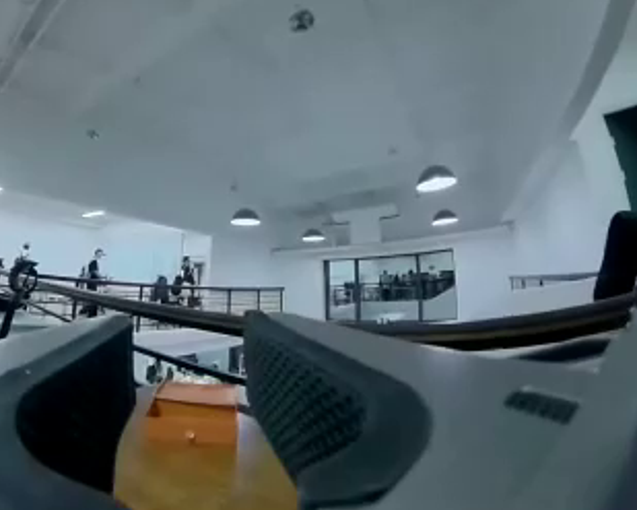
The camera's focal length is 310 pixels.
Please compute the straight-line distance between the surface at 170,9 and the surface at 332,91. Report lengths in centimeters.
I get 214.5 cm.
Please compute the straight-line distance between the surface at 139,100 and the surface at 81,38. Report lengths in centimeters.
I get 119.7 cm.
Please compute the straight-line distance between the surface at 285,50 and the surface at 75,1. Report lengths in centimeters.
I get 205.8 cm.
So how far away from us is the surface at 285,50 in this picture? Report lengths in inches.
Its depth is about 105.2 in.
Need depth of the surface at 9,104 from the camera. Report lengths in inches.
Its depth is about 84.2 in.
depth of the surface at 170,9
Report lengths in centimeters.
182.3 cm or so.
